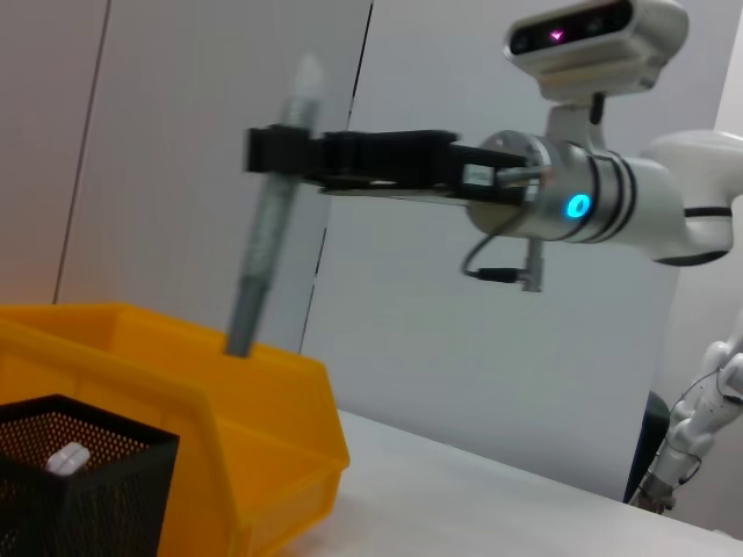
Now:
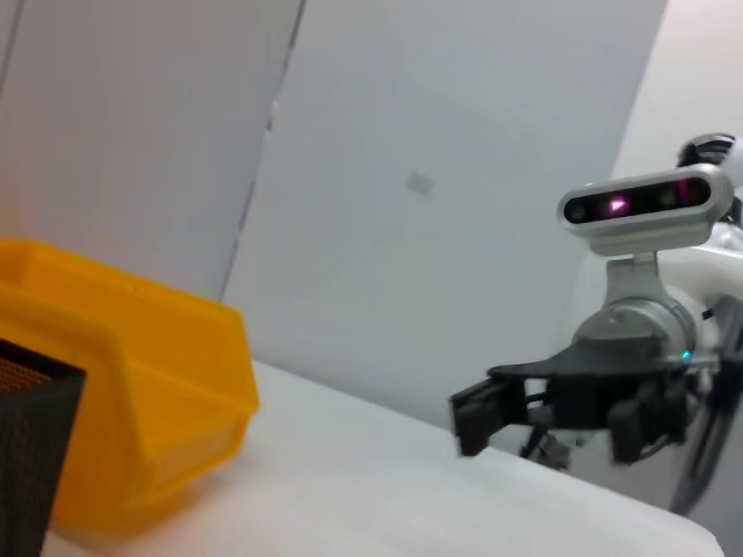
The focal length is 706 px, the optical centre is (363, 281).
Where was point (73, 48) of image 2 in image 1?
[149, 115]
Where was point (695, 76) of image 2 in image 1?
out of view
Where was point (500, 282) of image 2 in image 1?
[589, 314]
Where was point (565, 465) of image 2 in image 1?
[669, 506]
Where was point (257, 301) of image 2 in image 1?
[337, 349]
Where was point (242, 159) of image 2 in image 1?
[314, 209]
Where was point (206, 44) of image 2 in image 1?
[273, 100]
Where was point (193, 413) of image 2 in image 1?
[284, 471]
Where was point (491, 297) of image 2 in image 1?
[581, 330]
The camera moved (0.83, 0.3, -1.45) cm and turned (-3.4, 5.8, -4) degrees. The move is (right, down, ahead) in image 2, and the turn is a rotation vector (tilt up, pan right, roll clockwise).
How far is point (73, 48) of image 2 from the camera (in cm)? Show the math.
Match in image 1: (149, 115)
Lens distortion: small
Corrected for the turn = (149, 115) rotated by (3.4, -5.8, 4) degrees = (78, 45)
Disparity in x = 78 − 73 = 5 px, too small to triangulate
Estimated depth ≈ 53.2 cm
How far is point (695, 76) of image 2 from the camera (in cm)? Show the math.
Match in image 1: out of view, so can't triangulate
Estimated depth ≈ 229.4 cm
